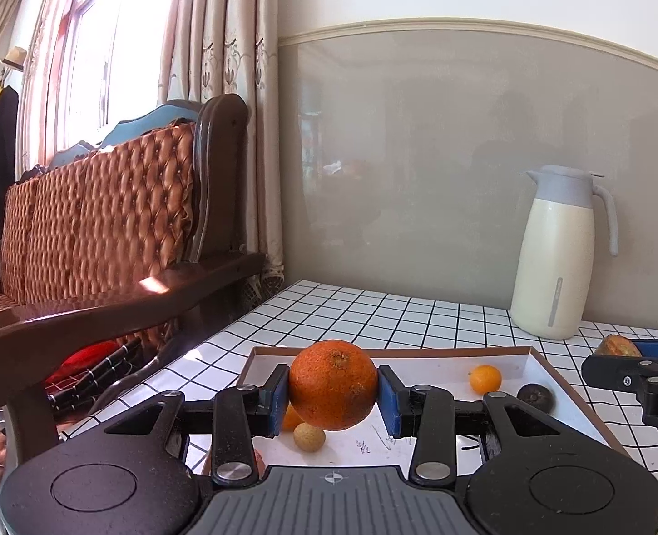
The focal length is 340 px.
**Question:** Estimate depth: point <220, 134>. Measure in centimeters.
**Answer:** I'd say 60.5 cm.

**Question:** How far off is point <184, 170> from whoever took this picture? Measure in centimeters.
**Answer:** Its depth is about 60.3 cm.

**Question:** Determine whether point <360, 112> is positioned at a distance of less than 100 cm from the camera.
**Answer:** Yes.

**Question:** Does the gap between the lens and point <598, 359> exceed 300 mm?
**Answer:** No.

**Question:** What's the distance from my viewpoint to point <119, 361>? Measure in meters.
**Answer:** It's 0.547 m away.

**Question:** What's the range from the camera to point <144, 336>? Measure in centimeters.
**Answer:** About 62.0 cm.

